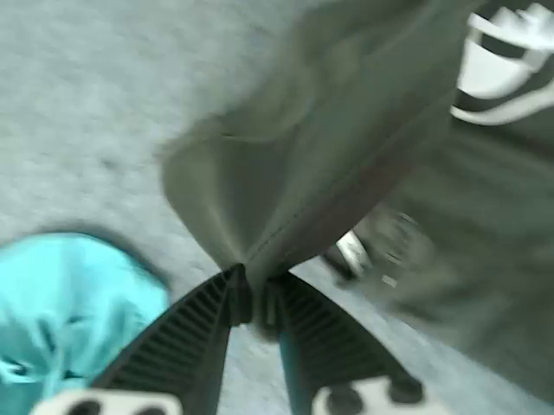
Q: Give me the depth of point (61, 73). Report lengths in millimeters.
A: Roughly 268 millimeters.
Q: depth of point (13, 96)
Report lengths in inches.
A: Roughly 11.0 inches.
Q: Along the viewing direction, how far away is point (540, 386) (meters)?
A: Roughly 0.227 meters.
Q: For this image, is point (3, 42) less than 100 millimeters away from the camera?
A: No.
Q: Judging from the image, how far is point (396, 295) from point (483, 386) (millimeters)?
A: Roughly 76 millimeters.
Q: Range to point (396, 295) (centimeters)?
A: Roughly 23.7 centimeters.
